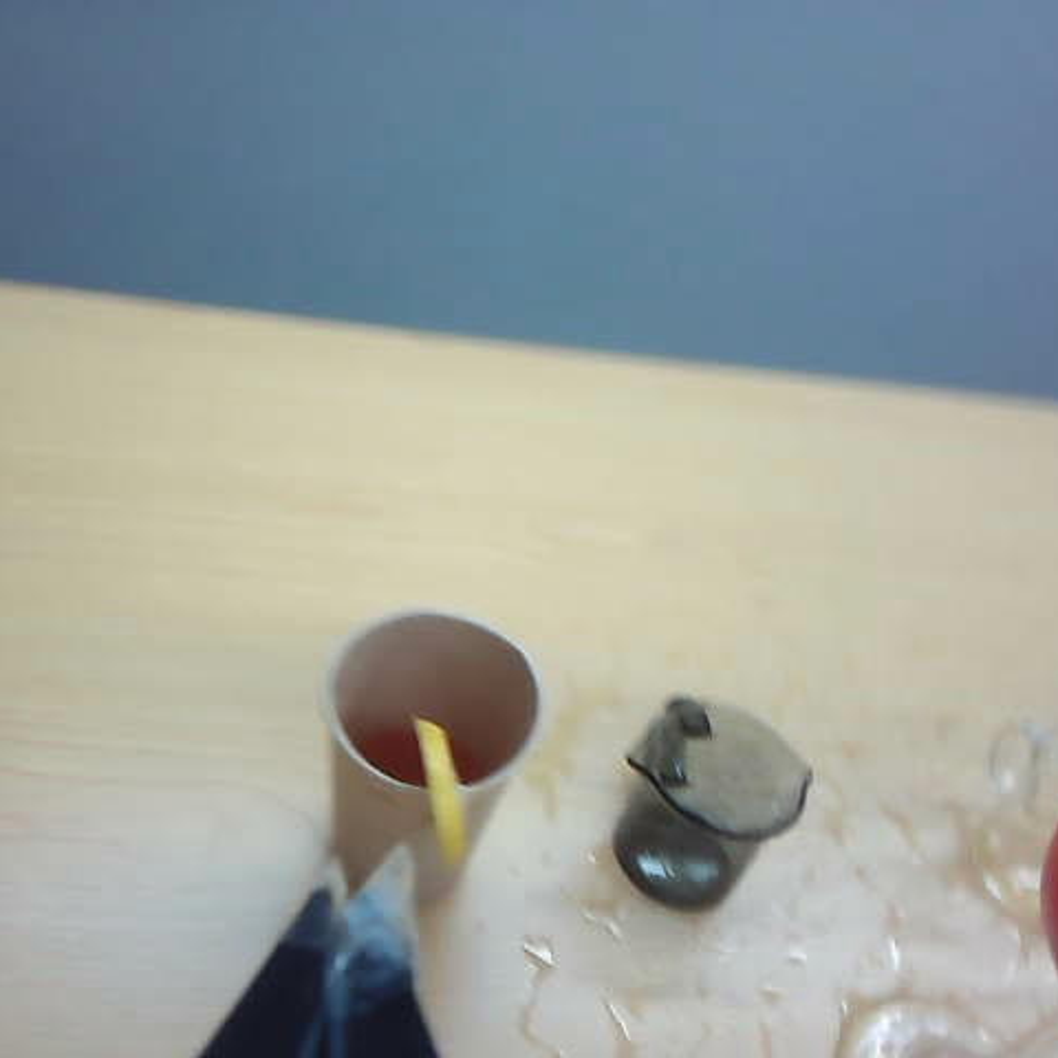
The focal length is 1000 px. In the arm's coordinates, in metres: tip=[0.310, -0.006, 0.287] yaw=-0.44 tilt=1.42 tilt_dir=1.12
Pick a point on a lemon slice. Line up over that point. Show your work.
Lemon slice: pixel (441, 790)
Where the gripper would land: below the picture
Gap right in the picture ≈ 0.022 m
Gap up in the picture ≈ 0.127 m
Picture right, in the arm's axes = (cos(yaw), sin(yaw)) = (cos(-0.44), sin(-0.44)) = (0.905, -0.426)
Picture up, in the arm's axes = (-sin(yaw), cos(yaw)) = (0.426, 0.905)
Move = gap right × picture right + gap up × picture up = 0.022 × (0.905, -0.426) + 0.127 × (0.426, 0.905) = (0.074, 0.106) m
Target = tip + move = (0.310, -0.006) + (0.074, 0.106) = (0.384, 0.100) m
Length of the move = √(0.074² + 0.106²) = 0.129 m
Already lined up (within 0.02 m)? 0.129 ≥ 0.02, so no
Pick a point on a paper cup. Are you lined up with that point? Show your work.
Paper cup: pixel (375, 807)
Where the gripper would land: below the picture
Gap right in the picture ≈ 0.003 m
Gap up in the picture ≈ 0.145 m
Picture right, in the arm's axes = (cos(yaw), sin(yaw)) = (cos(-0.44), sin(-0.44)) = (0.905, -0.426)
Picture up, in the arm's axes = (-sin(yaw), cos(yaw)) = (0.426, 0.905)
Move = gap right × picture right + gap up × picture up = 0.003 × (0.905, -0.426) + 0.145 × (0.426, 0.905) = (0.064, 0.130) m
Target = tip + move = (0.310, -0.006) + (0.064, 0.130) = (0.374, 0.124) m
Length of the move = √(0.064² + 0.130²) = 0.145 m
Lined up (within 0.02 m)? 0.145 ≥ 0.02, so no
